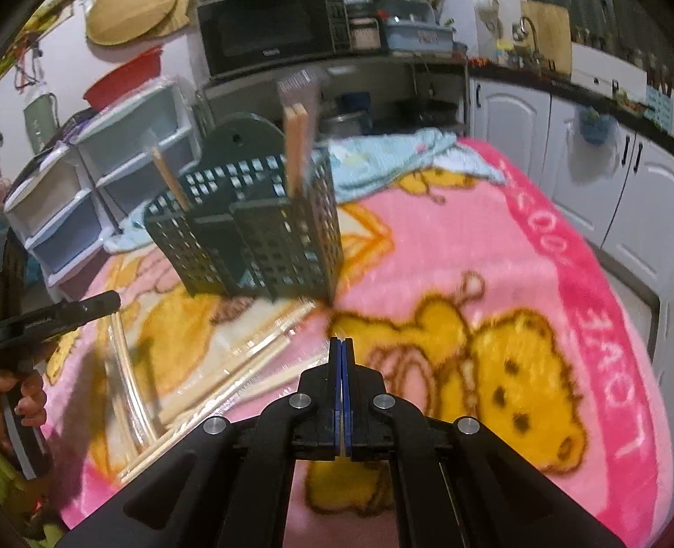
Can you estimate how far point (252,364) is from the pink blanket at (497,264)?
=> approximately 24.2 cm
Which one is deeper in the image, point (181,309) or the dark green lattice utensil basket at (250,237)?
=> point (181,309)
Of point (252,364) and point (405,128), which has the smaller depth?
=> point (252,364)
